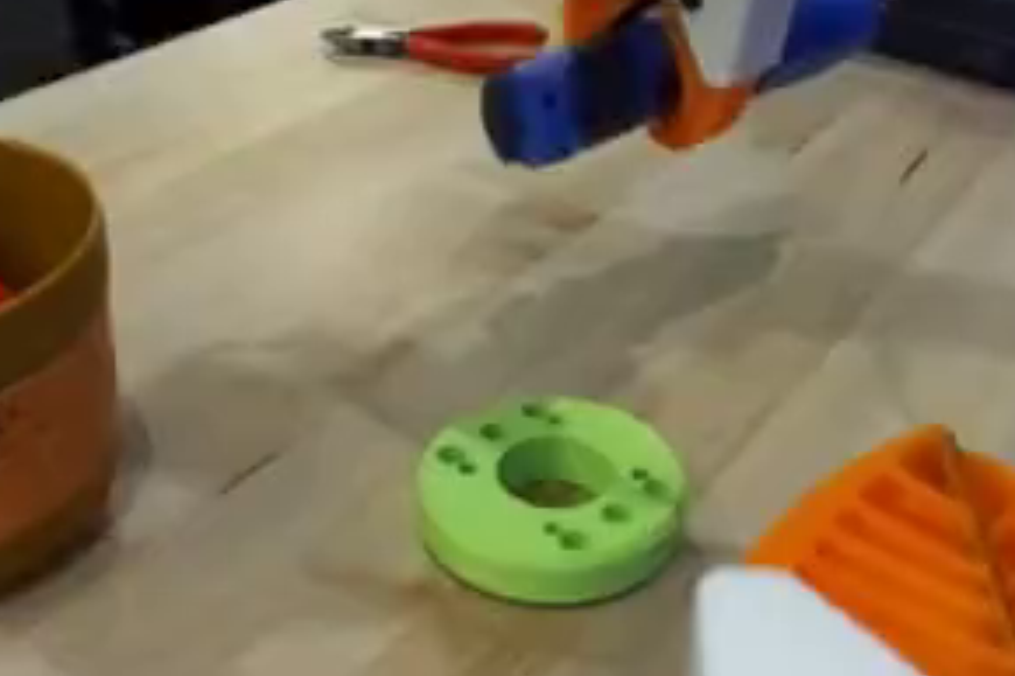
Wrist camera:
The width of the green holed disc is 0.084 metres.
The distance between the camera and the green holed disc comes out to 0.441 metres.
